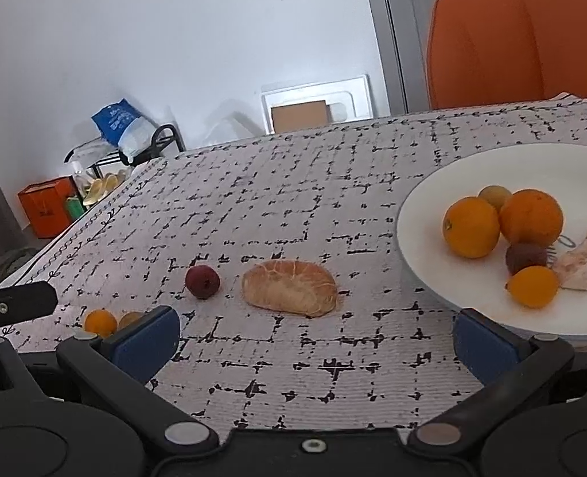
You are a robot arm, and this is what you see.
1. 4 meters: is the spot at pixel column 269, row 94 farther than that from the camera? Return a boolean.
False
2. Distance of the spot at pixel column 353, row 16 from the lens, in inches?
60.9 inches.
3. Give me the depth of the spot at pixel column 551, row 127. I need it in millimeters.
386 millimeters.
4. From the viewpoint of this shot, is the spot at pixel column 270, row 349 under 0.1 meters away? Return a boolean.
False
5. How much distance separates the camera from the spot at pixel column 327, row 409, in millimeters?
204 millimeters.
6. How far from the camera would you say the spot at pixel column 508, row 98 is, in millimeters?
676 millimeters.
